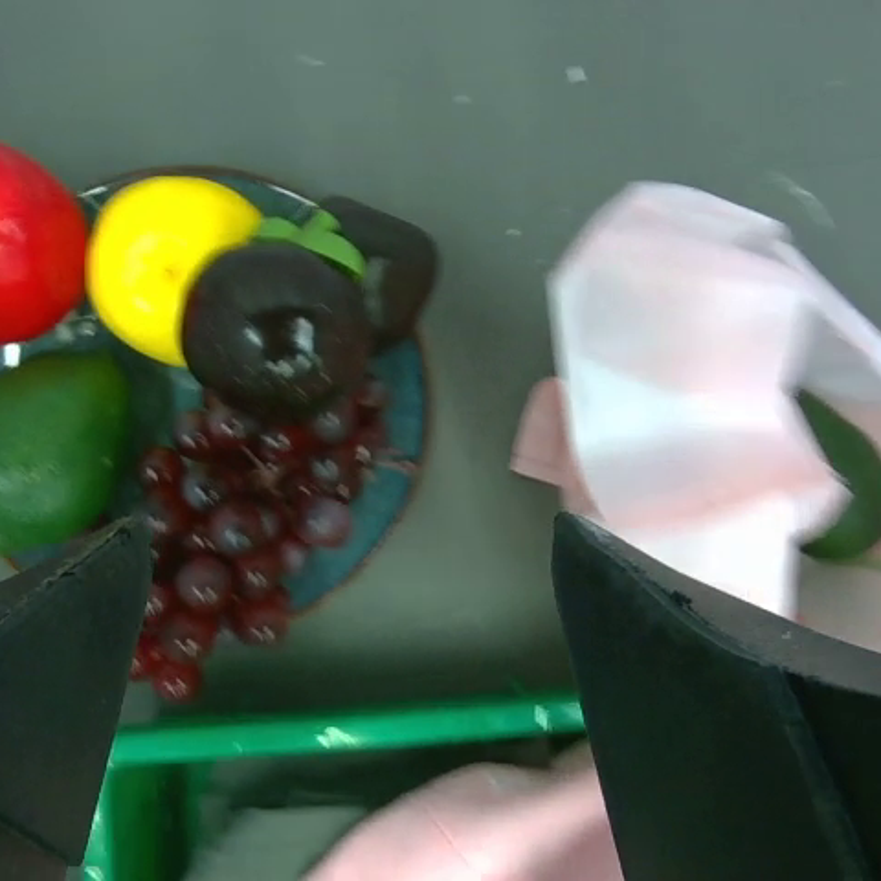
Q: Sliding a ruler held flat across the picture from its top edge downward, which of the green avocado at <41, 450> or the yellow citrus at <166, 257> does the ruler reach first?
A: The yellow citrus
Q: Which vertical rule-of-thirds line is the green avocado at <41, 450> farther from: right or left?
A: Right
Q: To guide a person at the camera from the dark brown fruit at <279, 327> to the green avocado at <41, 450>, do I say go left or right?
A: Left
Q: A curtain is raised over the photo from its bottom edge. Which of the yellow citrus at <166, 257> or the green avocado at <41, 450> gets covered first?
A: The green avocado
